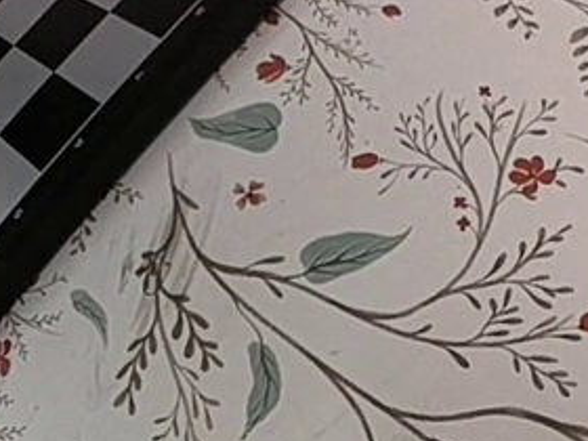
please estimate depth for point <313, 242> Its depth is about 213mm.
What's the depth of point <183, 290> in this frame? About 218mm.
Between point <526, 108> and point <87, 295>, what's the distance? It's about 152mm.
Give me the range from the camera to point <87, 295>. Looks like 227mm.
